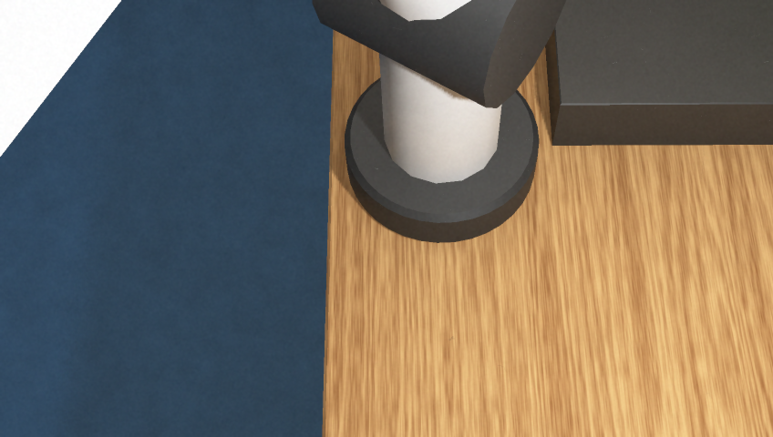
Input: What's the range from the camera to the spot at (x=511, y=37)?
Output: 52.0cm
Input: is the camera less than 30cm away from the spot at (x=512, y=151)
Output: no
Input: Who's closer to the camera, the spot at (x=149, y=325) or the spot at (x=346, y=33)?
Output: the spot at (x=346, y=33)
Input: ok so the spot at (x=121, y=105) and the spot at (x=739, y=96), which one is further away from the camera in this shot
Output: the spot at (x=121, y=105)
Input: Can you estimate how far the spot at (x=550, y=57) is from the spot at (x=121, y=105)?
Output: 125.8cm
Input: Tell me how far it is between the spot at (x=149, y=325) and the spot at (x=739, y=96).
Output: 116.2cm
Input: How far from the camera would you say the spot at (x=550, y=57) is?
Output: 72.5cm
